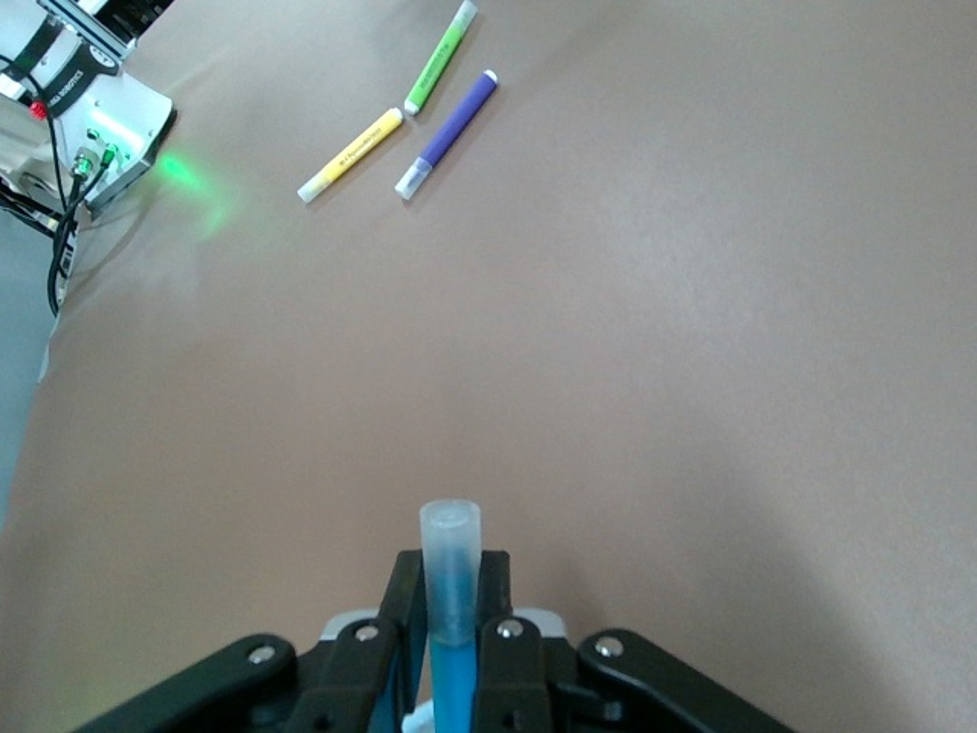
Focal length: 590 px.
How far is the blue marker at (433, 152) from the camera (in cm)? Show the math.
True size ≈ 13.2 cm
Endpoints: (401, 195), (494, 74)
Apparent size = √((494 - 401)² + (195 - 74)²) = 153 px
Depth = focal length · true size / apparent size = 590 · 13.2 / 153 = 50.9 cm
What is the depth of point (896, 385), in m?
0.252
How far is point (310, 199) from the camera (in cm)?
60.3
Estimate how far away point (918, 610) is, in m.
0.217
